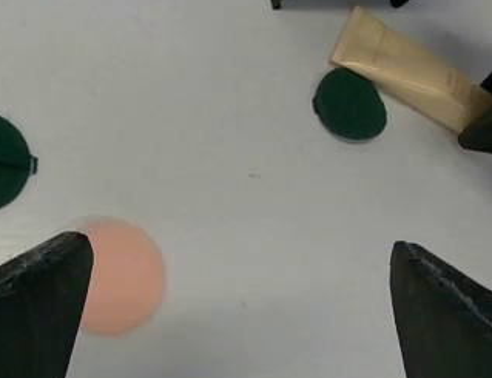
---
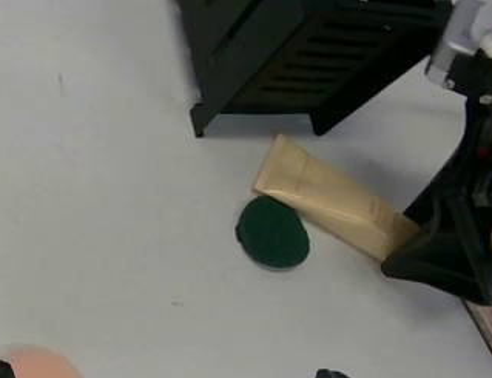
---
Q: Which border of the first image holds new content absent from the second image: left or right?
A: Left
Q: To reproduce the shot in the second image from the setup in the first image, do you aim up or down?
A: Up
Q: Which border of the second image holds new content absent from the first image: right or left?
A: Right
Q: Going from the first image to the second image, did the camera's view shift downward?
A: No
